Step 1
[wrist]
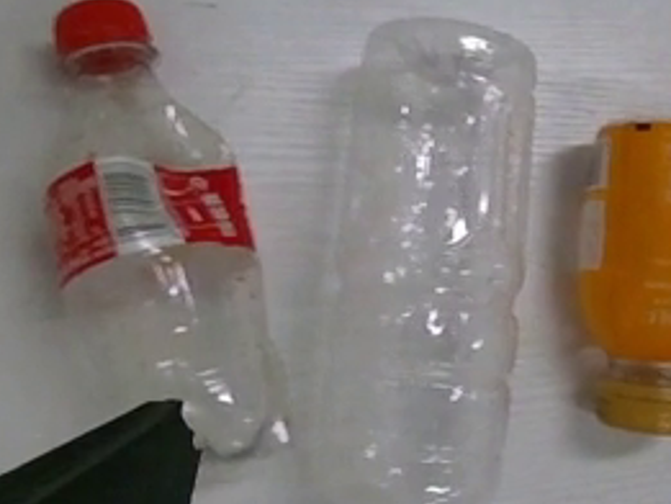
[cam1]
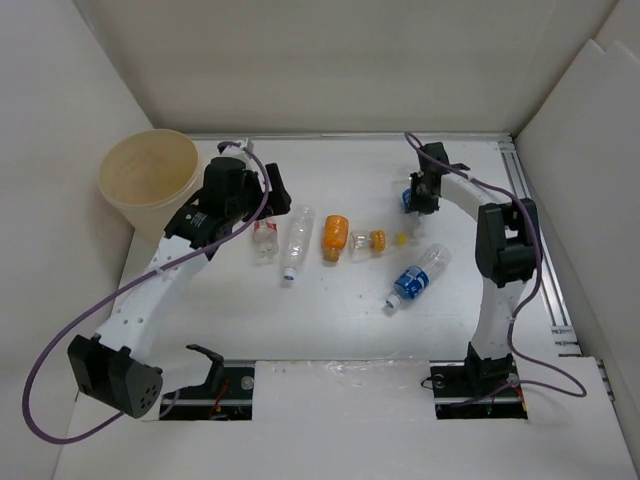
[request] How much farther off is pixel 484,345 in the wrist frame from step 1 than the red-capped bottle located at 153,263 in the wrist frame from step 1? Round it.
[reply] 0.05 m
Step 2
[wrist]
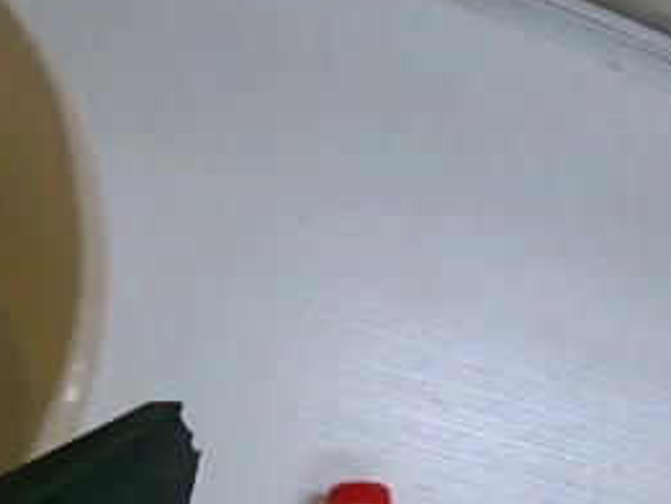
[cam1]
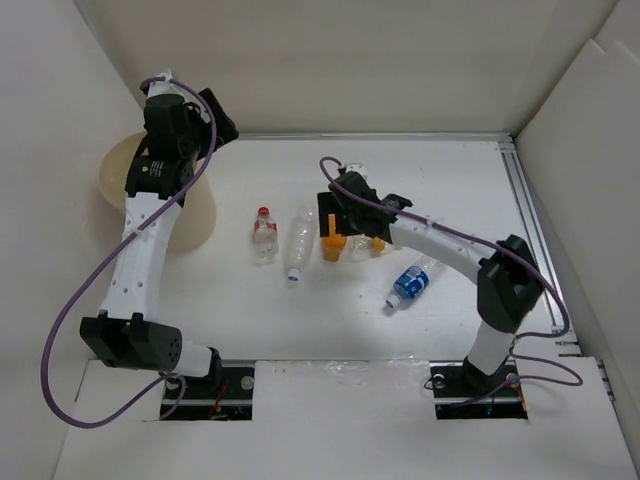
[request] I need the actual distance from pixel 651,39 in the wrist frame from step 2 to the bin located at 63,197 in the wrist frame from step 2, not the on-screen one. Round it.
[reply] 0.45 m
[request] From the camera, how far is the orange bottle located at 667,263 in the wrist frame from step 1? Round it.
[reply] 0.34 m
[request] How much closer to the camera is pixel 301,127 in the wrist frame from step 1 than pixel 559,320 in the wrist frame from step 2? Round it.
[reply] 0.15 m
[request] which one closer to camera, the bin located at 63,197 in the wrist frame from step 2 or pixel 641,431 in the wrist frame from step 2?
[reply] the bin located at 63,197 in the wrist frame from step 2
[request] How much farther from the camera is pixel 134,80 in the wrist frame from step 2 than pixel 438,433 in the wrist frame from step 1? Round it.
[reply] 0.17 m
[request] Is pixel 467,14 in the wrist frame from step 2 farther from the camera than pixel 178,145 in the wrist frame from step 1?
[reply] yes
